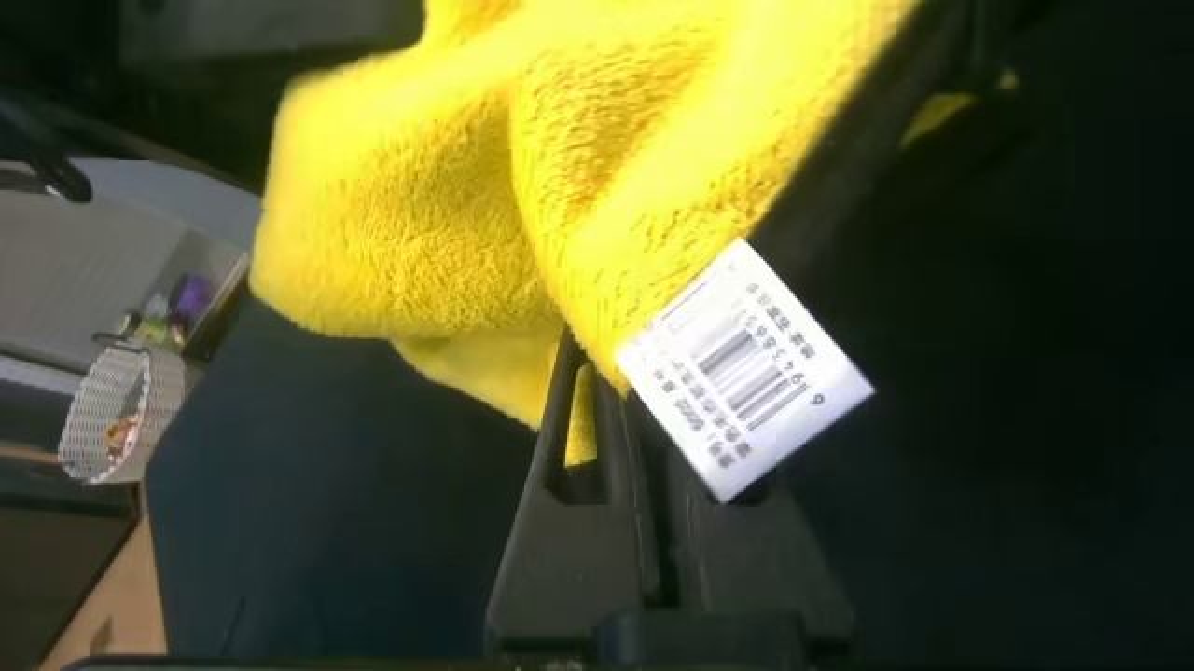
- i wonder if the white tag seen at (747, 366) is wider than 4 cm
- No
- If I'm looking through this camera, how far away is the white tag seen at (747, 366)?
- Approx. 77 mm
